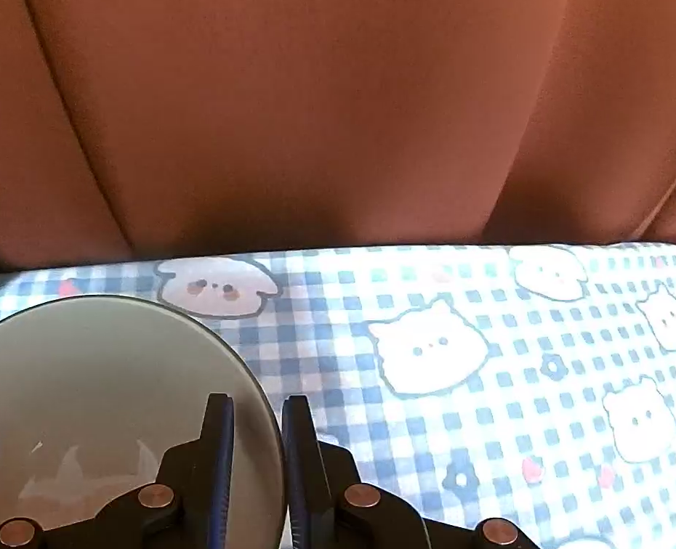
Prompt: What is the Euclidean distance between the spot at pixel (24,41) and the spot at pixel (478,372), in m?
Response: 0.395

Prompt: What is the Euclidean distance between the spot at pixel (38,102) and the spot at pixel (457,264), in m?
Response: 0.371

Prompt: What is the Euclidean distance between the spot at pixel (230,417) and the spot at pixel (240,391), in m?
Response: 0.011

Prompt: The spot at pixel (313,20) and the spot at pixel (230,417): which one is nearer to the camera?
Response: spot at pixel (230,417)

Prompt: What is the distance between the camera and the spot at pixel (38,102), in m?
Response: 0.215

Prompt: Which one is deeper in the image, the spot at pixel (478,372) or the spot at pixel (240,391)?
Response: spot at pixel (478,372)

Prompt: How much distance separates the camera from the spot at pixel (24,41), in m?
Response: 0.182

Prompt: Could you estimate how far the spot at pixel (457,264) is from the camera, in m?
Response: 0.420

